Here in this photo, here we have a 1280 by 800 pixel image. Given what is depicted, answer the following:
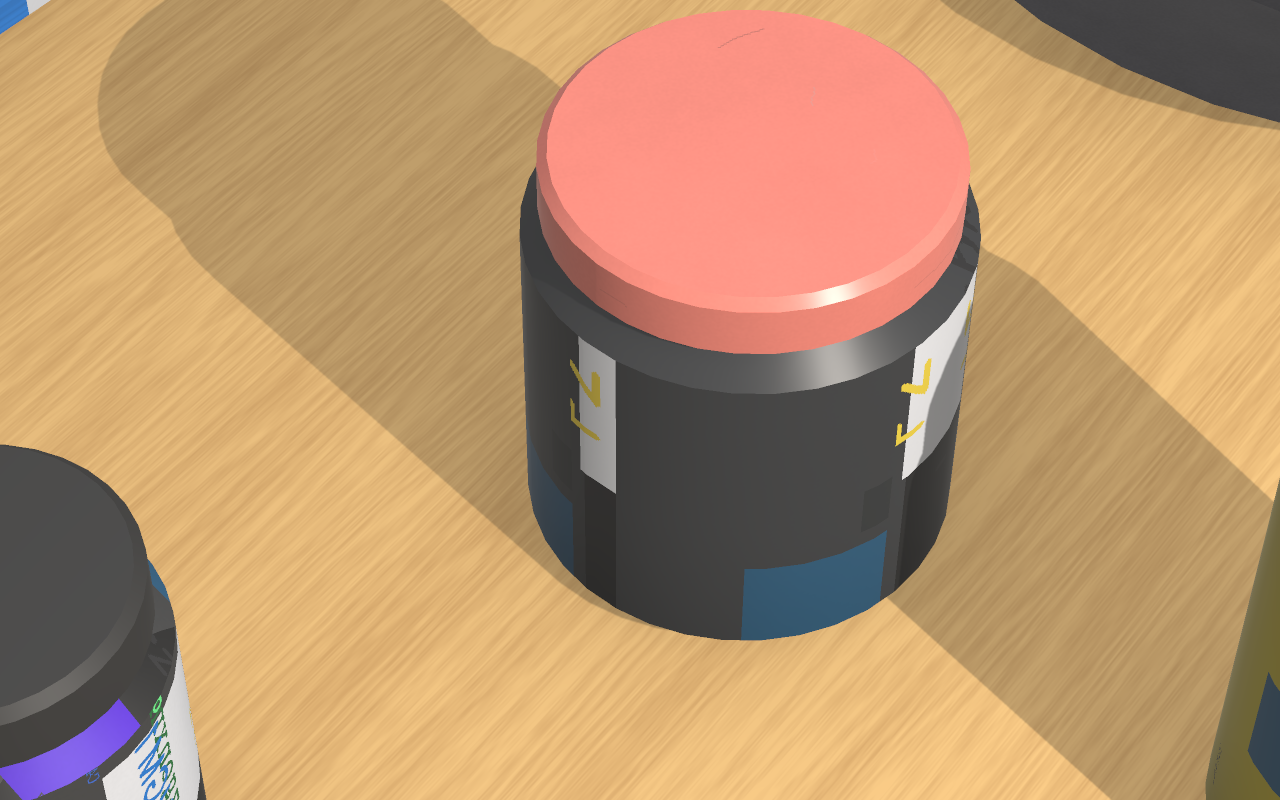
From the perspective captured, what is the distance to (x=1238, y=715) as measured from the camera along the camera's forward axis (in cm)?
56.6

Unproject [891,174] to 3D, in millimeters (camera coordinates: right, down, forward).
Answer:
(47, -42, 576)

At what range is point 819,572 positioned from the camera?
0.61m

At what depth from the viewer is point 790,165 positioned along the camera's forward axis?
578 mm

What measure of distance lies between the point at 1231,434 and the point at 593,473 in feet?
0.50

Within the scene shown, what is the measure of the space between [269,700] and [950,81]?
23.7cm

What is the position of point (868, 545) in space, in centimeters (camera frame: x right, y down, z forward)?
(4.5, 2.9, 61.1)

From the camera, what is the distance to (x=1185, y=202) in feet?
2.35

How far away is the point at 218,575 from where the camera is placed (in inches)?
25.22

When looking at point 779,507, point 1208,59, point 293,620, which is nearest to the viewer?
point 779,507

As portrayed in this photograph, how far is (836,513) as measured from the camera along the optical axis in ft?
1.96

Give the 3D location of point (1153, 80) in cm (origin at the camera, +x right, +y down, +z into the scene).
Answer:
(12.4, -7.7, 74.3)

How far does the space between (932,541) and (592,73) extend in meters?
0.12

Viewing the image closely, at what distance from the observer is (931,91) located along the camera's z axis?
59.1 centimetres

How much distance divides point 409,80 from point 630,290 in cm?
19.6

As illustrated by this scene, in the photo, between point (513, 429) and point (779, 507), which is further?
point (513, 429)

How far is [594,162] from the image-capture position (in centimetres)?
57.8

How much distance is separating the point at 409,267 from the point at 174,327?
55 millimetres

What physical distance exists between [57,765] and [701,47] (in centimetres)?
19.3

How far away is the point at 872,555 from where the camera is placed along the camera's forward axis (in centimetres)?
61.4

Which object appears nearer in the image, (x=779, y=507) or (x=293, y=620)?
(x=779, y=507)

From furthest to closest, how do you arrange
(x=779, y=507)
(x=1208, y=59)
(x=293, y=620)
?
1. (x=1208, y=59)
2. (x=293, y=620)
3. (x=779, y=507)
